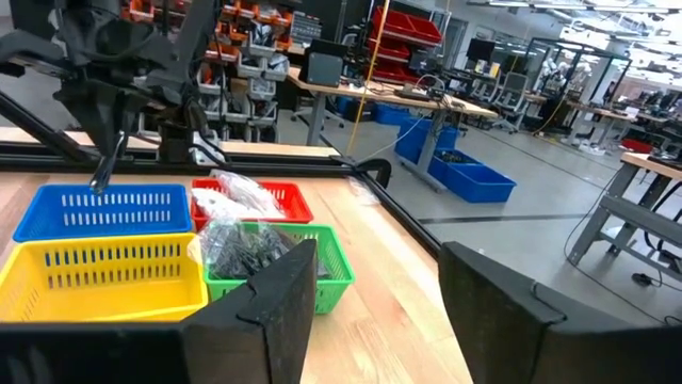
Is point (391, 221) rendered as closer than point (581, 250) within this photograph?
Yes

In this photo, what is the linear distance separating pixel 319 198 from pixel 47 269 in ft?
1.30

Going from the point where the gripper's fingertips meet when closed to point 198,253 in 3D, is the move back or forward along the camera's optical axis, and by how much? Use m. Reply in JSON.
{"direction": "forward", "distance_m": 0.223}

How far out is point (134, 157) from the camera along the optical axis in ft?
1.98

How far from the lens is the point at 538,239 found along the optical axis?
257.9 centimetres

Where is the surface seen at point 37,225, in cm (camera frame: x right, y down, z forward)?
(-32.1, 3.3, 35.7)

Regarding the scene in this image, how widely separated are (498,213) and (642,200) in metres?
0.94

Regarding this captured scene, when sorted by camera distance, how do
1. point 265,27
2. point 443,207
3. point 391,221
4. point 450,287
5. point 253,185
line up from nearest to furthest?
point 450,287 < point 253,185 < point 391,221 < point 265,27 < point 443,207

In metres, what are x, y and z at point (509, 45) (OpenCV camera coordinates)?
(2.445, -2.173, 4.976)

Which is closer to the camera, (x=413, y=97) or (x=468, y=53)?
(x=413, y=97)

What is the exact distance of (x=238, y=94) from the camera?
2.08 metres

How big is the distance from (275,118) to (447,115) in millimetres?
1543

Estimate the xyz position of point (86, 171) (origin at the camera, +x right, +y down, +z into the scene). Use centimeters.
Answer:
(-40.6, -3.6, 53.8)

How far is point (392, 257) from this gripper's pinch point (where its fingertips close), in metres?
0.42

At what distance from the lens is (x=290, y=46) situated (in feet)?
6.76

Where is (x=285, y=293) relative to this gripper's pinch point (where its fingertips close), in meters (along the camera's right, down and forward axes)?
(-0.022, 0.002, -0.040)

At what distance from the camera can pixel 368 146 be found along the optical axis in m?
3.49

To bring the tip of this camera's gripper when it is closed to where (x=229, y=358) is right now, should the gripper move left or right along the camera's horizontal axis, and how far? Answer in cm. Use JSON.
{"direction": "left", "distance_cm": 2.5}

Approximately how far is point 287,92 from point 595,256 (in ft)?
9.89

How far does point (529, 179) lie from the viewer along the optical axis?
151.88 inches

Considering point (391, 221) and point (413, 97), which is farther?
point (413, 97)

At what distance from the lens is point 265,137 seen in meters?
2.25

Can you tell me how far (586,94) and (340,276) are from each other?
6.08 metres

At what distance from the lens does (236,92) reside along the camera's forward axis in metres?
2.07

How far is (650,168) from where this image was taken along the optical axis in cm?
191.9

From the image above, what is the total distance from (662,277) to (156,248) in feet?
10.86

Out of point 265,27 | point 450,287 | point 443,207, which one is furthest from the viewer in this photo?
point 443,207
